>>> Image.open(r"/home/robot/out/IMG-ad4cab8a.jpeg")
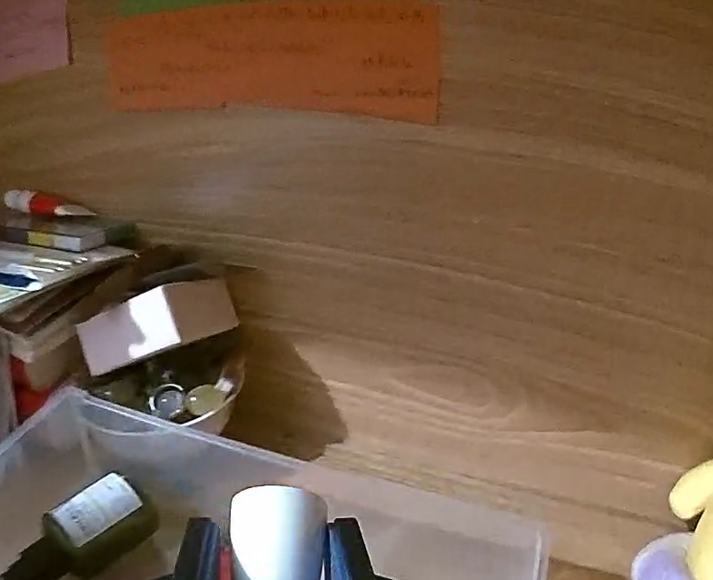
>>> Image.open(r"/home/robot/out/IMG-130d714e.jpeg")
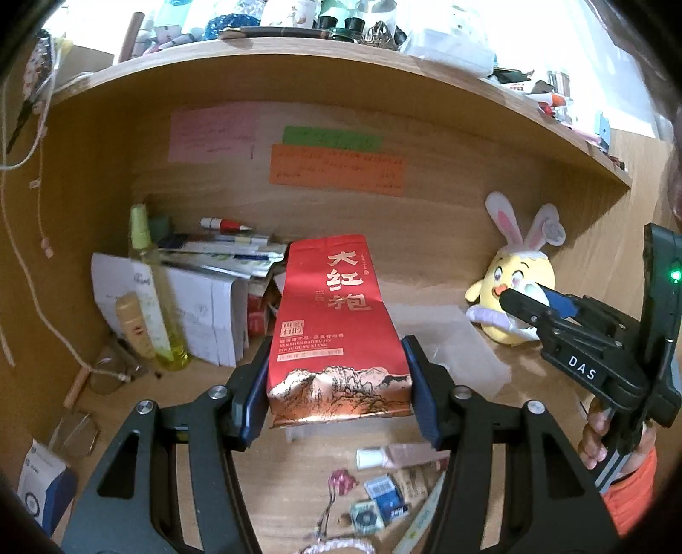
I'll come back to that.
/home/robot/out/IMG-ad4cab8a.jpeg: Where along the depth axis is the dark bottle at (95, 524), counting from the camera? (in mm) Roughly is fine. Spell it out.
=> Two hundred thirty-five millimetres.
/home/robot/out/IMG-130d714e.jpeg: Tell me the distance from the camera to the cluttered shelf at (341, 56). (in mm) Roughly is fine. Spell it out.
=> One hundred thirty-two millimetres.
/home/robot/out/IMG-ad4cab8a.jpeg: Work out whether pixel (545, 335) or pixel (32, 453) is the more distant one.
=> Pixel (545, 335).
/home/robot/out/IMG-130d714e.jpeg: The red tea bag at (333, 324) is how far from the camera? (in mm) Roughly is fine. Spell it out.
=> One hundred fifteen millimetres.
